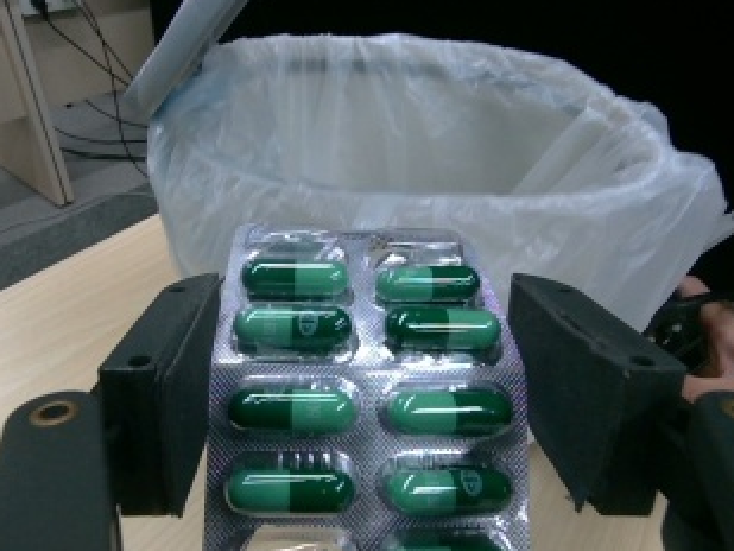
[request] Depth reading at the white plastic bag seen at (438,143)?
[reply] 335 mm
[request] For this image, is point (359,371) less than 40 mm away from the camera?
[reply] no
[request] Quick one: depth of point (255,478)?
[reply] 81 mm
[request] Which is nearer to the camera, would you say: point (20,205) or point (397,122)?
[reply] point (397,122)
[request] Compute the depth of point (542,271) in camera coordinates.
[reply] 177 mm
[request] Measure how far point (20,205) and the white plastic bag seen at (438,143) are from each other.
[reply] 1833 mm
